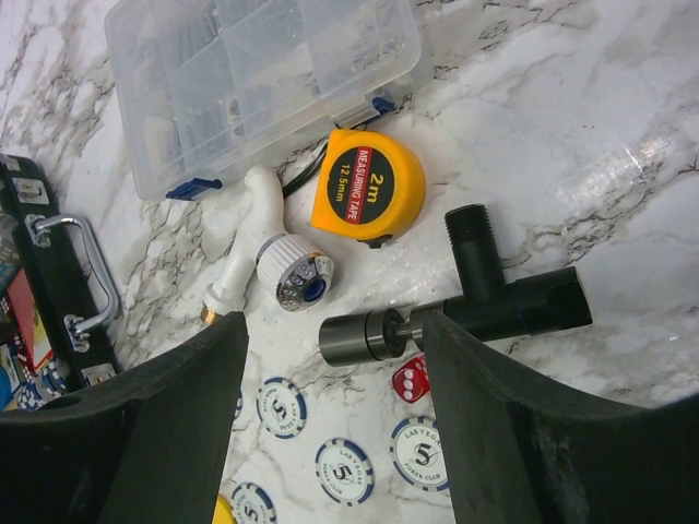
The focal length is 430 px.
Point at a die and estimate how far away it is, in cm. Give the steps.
Pixel: (411, 382)
Endpoints: (403, 365), (425, 393)
Apparent size = sqrt((425 - 403)^2 + (393 - 365)^2) = 36 px
Physical size: about 1.8 cm
Distance from the camera = focal length * physical size / apparent size = 430 * 1.8 / 36 = 21.5 cm
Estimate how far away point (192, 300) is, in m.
0.322
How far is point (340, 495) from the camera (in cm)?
26.2
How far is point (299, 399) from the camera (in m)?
0.274
